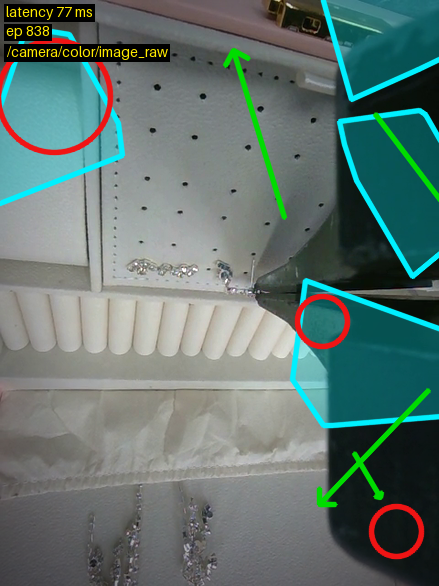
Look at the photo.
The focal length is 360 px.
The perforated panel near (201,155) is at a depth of 4 inches.
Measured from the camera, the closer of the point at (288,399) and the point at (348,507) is the point at (348,507).
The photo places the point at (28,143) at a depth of 4 inches.
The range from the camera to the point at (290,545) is 8 inches.
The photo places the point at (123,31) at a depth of 3 inches.
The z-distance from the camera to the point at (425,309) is 3 inches.
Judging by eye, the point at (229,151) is 4 inches from the camera.
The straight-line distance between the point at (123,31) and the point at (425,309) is 4 inches.
